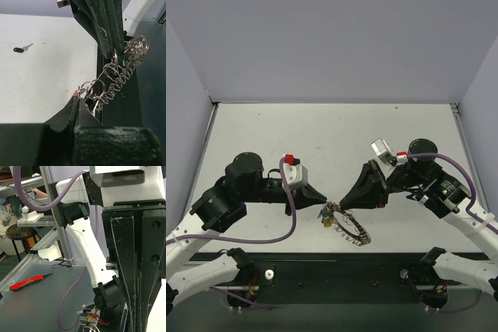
dist pixel (x=28, y=213) to the red box cutter at pixel (x=29, y=281): 0.62 meters
distance from camera to pixel (x=118, y=195): 0.17 meters
pixel (x=28, y=213) observed depth: 1.25 meters
depth of the red box cutter at pixel (x=29, y=281): 0.76 meters
pixel (x=31, y=234) distance to camera: 1.35 meters
distance from camera to pixel (x=5, y=241): 2.32 meters
line length pixel (x=5, y=241) to pixel (x=0, y=245): 0.12 meters
